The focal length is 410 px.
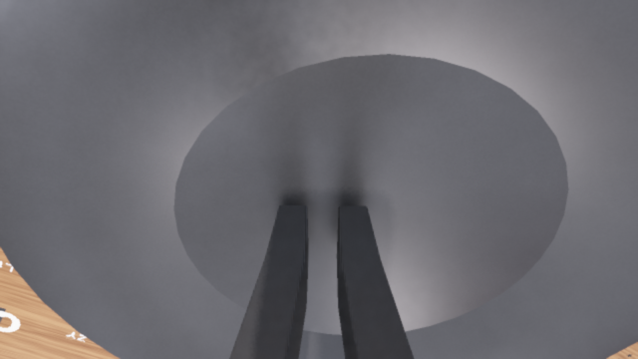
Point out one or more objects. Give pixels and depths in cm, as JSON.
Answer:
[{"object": "plate", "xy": [324, 122], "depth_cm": 10.7}]

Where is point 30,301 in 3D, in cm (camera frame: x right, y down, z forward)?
(-11.7, 4.9, 16.6)

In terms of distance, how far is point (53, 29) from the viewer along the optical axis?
8.0cm

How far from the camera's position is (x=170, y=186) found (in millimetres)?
121

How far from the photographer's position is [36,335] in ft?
0.599

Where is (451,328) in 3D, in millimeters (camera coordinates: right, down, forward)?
(54, 61, 166)

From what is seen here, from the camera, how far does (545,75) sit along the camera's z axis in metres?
0.095

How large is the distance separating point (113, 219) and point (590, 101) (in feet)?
0.433

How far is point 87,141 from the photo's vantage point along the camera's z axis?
3.99 inches

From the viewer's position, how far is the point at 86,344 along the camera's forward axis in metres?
0.187

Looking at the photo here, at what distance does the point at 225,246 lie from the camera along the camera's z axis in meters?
0.138

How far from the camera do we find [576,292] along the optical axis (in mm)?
143
